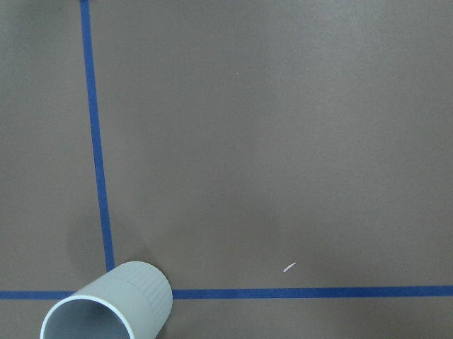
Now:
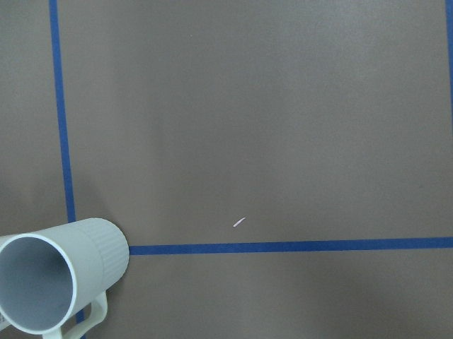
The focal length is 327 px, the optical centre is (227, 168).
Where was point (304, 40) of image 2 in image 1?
[358, 81]
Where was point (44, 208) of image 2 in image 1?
[80, 250]
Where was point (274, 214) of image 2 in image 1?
[325, 259]
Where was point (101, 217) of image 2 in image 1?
[142, 261]
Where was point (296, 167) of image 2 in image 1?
[349, 212]
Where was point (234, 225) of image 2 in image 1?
[284, 270]
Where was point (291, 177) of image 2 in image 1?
[343, 222]
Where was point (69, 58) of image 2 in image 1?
[105, 94]
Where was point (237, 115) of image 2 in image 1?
[286, 157]
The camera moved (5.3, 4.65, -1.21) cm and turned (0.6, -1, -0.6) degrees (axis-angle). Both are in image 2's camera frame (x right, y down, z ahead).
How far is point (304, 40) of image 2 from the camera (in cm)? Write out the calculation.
In image 1: (358, 81)
Lens distortion: small
Without the rotation = (358, 81) rotated by (-0.6, 1, 0.6) degrees = (365, 85)
Shift in x = 365 - 304 = 61 px
Pixels from centre = 365 - 227 = 138 px
Depth = (focal length × move right - pixels from centre × move ahead) / shift = (327 × 5.3 - 138 × (-1.21)) / 61 = (1733.1 - (-166.98)) / 61 = 1900.08 / 61 = 31.1 cm
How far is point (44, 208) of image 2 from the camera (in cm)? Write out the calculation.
In image 1: (80, 250)
Lens distortion: small
Without the rotation = (80, 250) rotated by (-0.6, 1, 0.6) degrees = (86, 251)
Shift in y = 251 - 208 = 43 px
Pixels from centre = 251 - 168 = 83 px
Depth = (focal length × move down - pixels from centre × move ahead) / shift = (327 × 4.65 - 83 × (-1.21)) / 43 = (1520.55 - (-100.43)) / 43 = 1620.98 / 43 = 37.7 cm
